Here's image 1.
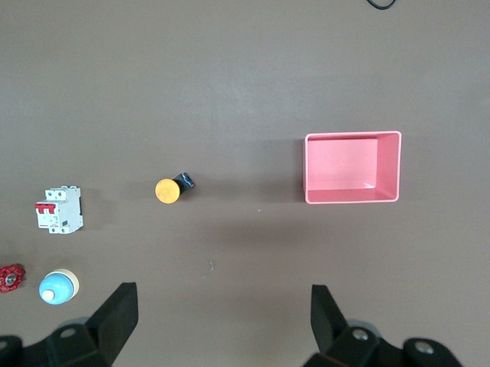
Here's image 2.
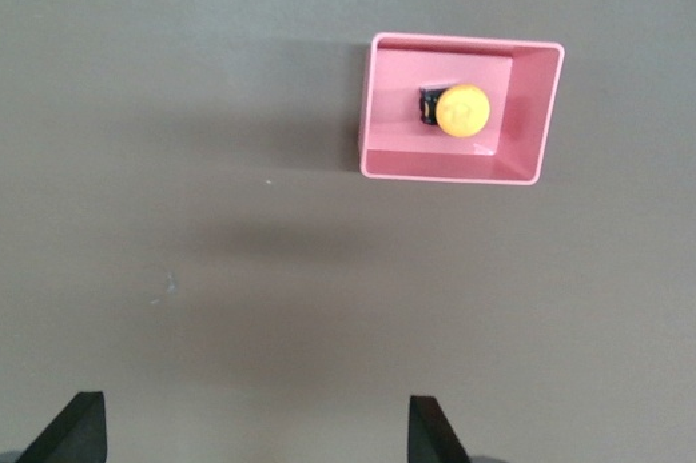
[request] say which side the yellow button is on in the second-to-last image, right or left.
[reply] left
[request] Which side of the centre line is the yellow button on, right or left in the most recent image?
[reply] right
